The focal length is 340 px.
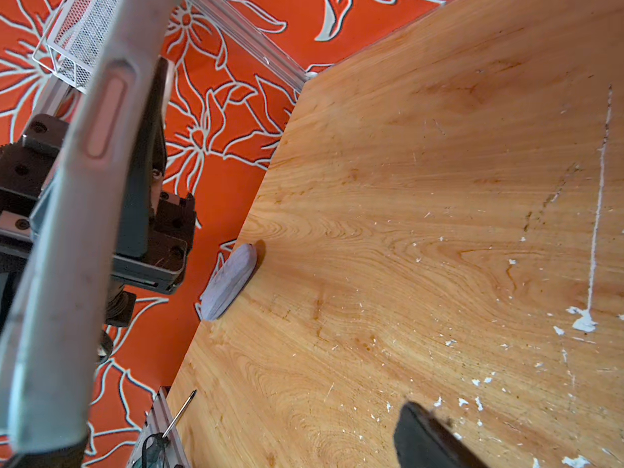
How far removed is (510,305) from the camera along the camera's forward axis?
28.8 cm

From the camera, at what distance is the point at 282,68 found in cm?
77.5

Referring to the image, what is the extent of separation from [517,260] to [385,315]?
118 millimetres

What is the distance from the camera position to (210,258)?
2.406ft

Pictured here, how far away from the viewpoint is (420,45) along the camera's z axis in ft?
1.68

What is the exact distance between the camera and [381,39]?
0.63m

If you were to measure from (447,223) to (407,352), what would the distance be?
0.12 meters

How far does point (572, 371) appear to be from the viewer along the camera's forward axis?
248 mm

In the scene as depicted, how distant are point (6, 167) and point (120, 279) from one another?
7.5 centimetres

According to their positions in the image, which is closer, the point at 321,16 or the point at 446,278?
the point at 446,278

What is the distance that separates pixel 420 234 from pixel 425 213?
0.91 inches

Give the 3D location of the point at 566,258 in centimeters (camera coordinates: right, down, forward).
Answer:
(17.0, 1.5, 27.7)

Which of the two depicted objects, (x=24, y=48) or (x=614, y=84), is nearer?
(x=614, y=84)

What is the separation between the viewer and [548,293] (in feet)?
0.90

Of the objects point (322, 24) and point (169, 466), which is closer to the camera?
point (169, 466)

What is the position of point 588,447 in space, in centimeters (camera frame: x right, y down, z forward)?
(15.0, 11.2, 22.9)

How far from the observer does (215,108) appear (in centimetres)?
71.4

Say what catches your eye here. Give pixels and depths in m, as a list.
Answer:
- grey case (83, 197): 0.048 m
